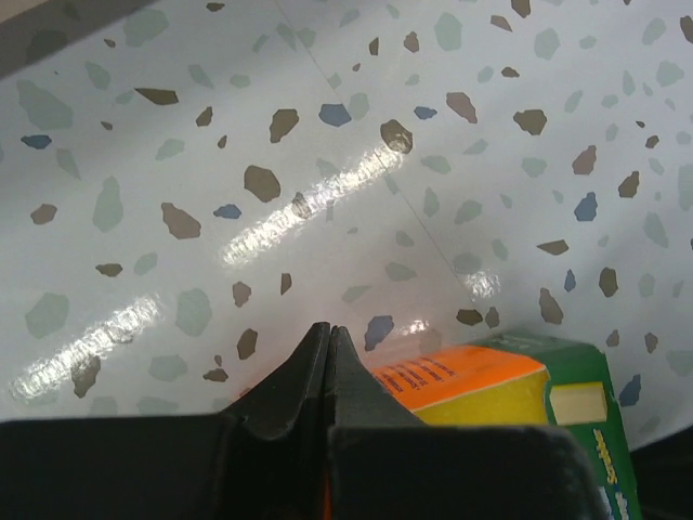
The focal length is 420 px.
What depth would a depth sensor at the camera report for the surface at column 162, row 78? [cm] Answer: 19.1 cm
What depth would a depth sensor at the camera report for the surface at column 87, row 469? [cm] Answer: 3.1 cm
What depth would a depth sensor at the camera report for the surface at column 570, row 56? [cm] Answer: 23.4 cm
What depth would a depth sensor at the camera report for the surface at column 512, row 154? [cm] Answer: 22.3 cm
What depth would a depth sensor at the camera report for the surface at column 397, row 96? [cm] Answer: 21.2 cm
What depth would a depth sensor at the camera report for the surface at column 31, row 273? [cm] Answer: 17.5 cm
Determine the distance from the surface at column 403, row 327 to the surface at column 162, row 78. [cm] Answer: 16.0 cm
What distance separates the surface at column 403, row 327 from the camera? [cm] Answer: 20.4 cm
